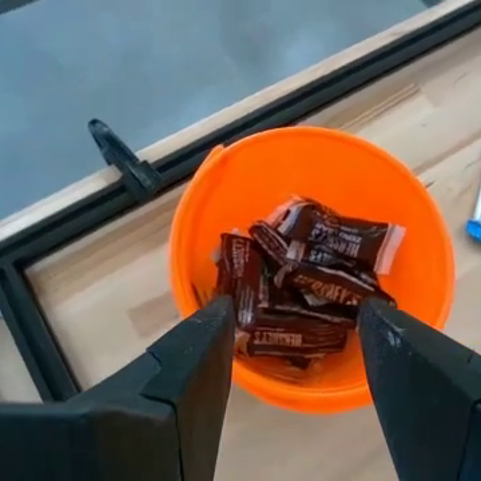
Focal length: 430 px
Query: Give the horizontal offset in the image from the fingertips to the orange cup at pixel (314, 261).
Result: right: 2.2 centimeters
Query: What is the forward (approach-axis) distance from the jaw tips to the orange cup at pixel (314, 261)?
Result: approx. 15.4 centimeters
